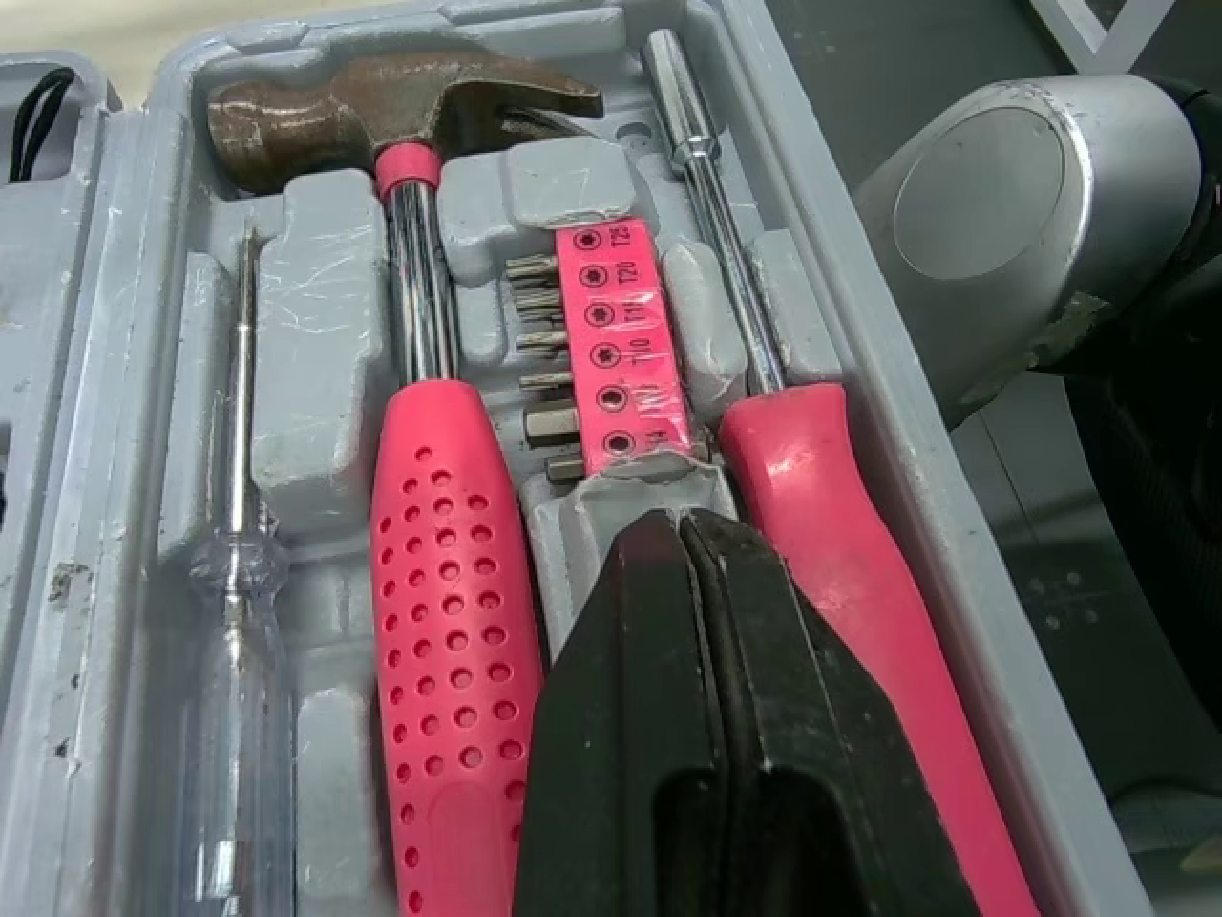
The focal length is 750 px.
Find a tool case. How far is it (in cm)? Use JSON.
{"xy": [121, 237], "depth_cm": 12.0}
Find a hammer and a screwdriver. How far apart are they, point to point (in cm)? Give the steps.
Hammer: at (461, 673), depth ≈ 9.3 cm
Screwdriver: at (787, 447), depth ≈ 10.7 cm
Offset in the image plane ≈ 5.2 cm
Depth offset = 10.7 - 9.3 = 1.4 cm
Distance = sqrt(offset in the image plane^2 + depth offset^2) = sqrt(5.2^2 + 1.4^2) = 5.4 cm
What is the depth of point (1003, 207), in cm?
24.2
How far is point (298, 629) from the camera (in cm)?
10.4
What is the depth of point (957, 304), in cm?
25.9
